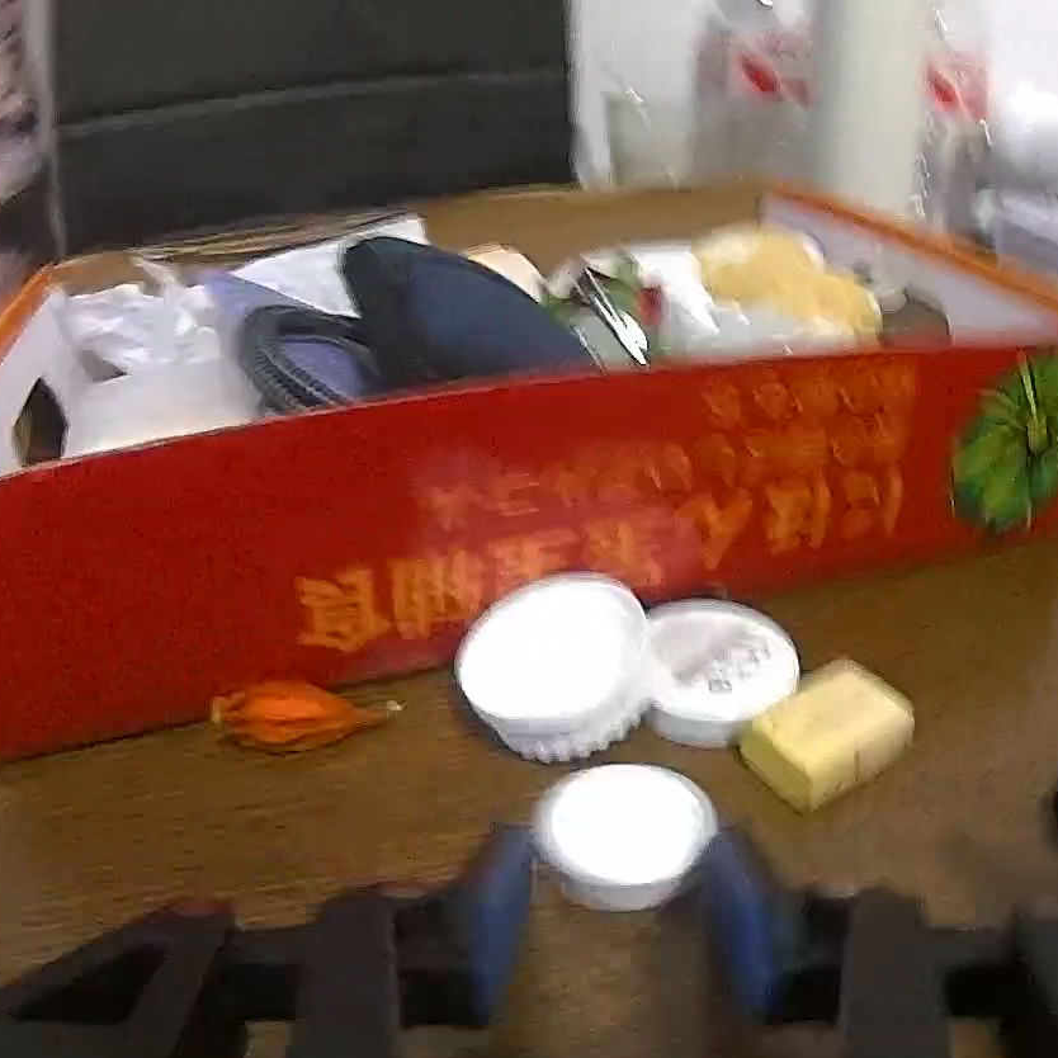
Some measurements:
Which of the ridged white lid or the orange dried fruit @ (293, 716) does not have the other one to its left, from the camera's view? The orange dried fruit.
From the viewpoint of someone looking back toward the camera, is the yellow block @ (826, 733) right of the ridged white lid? No.
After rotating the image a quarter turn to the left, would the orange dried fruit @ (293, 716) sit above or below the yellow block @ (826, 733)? Below.
